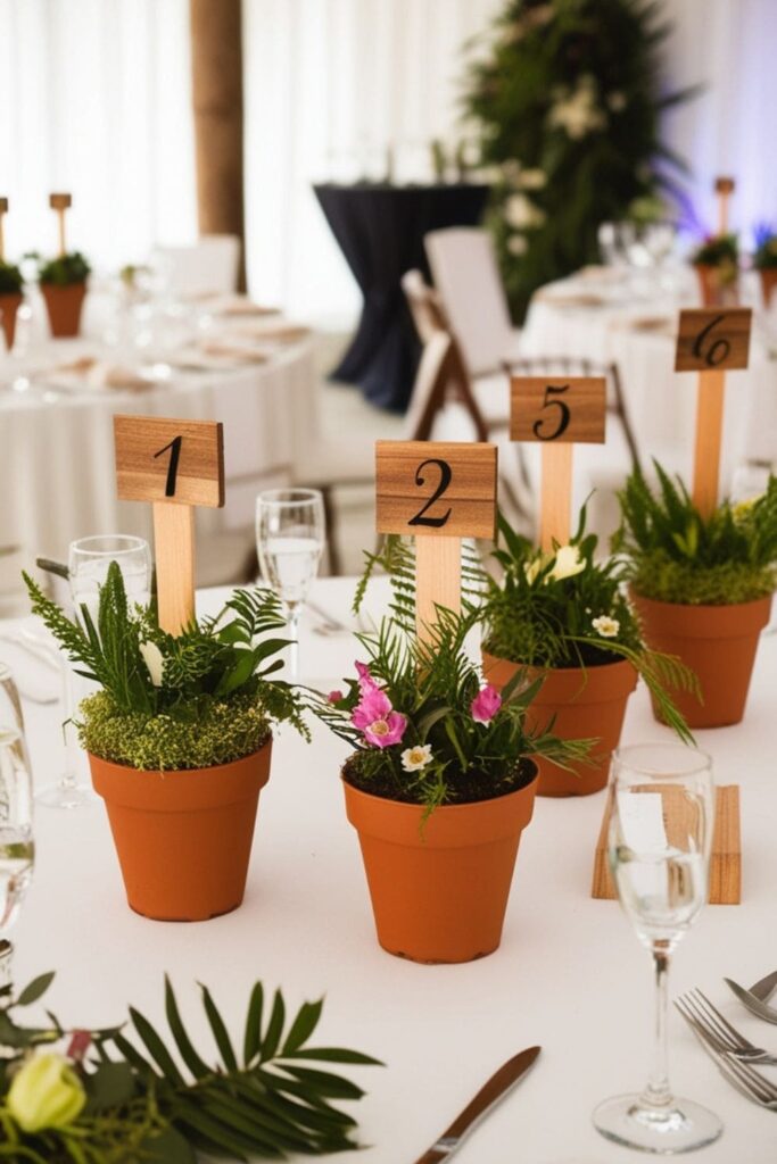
0.029 m of clearance, enough for the wooden place card holder at (172, 495)?
Answer:
no
Width of the wooden stake at (709, 440) please. (Unit: m)
Answer:
0.02 m
What's the small terracotta pot at (440, 871)'s width (m)?
Answer:
0.09 m
Give the 3D distance separating the small terracotta pot at (440, 871) and the wooden stake at (709, 440). (Unit: m)
Answer:
0.55 m
What's the real length of the wine glass at (660, 915), longest dimension (m)?
Answer:
0.20 m
In this picture, how far from the camera is the small terracotta pot at (440, 871) (m)?
Answer:
1.34 m
